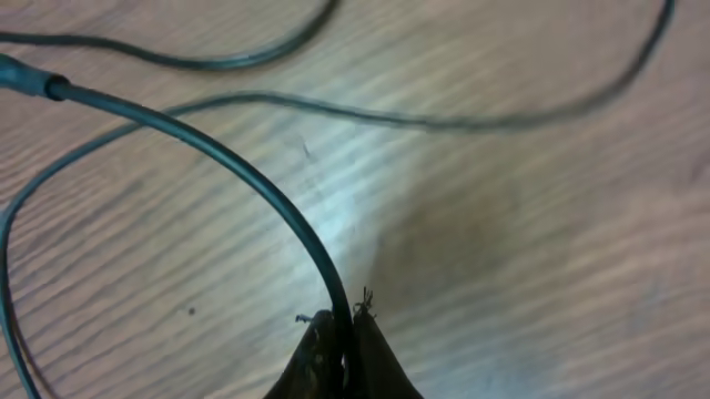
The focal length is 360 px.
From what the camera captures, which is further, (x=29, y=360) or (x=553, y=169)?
(x=29, y=360)

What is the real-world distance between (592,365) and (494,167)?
10.6cm

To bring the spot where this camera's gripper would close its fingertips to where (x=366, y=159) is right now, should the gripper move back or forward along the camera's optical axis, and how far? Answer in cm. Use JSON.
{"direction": "forward", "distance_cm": 8.4}

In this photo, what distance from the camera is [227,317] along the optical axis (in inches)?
7.34

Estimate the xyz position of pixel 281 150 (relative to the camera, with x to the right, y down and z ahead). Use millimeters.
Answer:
(-36, -24, 182)

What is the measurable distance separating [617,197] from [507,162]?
2.10 inches

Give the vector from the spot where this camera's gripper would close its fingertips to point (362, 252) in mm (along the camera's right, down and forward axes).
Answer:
(5, -8, 85)

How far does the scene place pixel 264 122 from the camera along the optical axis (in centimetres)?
18.3

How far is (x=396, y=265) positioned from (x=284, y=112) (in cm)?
9.5

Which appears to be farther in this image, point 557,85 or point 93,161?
point 93,161

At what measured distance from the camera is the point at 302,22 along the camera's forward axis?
7.09 inches

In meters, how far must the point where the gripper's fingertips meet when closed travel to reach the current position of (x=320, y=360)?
0.031

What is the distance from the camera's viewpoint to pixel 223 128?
0.606 feet

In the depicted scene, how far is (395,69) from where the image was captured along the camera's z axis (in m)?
0.177

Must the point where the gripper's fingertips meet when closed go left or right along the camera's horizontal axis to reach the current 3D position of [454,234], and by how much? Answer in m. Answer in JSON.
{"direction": "right", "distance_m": 0.050}

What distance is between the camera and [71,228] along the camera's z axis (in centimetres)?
19.3

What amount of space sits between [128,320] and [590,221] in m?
0.241

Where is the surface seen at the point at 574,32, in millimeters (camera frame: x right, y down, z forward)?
(105, -78, 169)

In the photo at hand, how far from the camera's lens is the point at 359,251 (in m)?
0.180

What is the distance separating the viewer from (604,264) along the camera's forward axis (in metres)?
0.169

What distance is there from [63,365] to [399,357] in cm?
18.3

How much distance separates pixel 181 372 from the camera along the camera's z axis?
0.621ft

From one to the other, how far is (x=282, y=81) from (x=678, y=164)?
0.193 metres

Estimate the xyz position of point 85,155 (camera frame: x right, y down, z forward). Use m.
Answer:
(-0.143, -0.023, 0.192)
